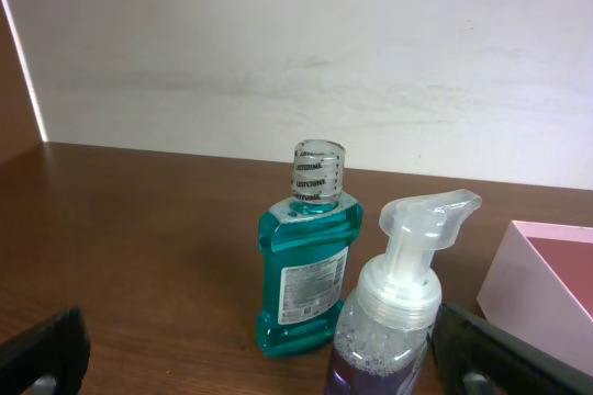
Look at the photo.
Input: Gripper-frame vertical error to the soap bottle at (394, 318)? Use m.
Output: Shift 0.056 m down.
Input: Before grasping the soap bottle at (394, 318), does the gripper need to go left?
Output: No
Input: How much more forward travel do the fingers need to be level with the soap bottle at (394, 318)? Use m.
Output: Estimated 0.059 m.
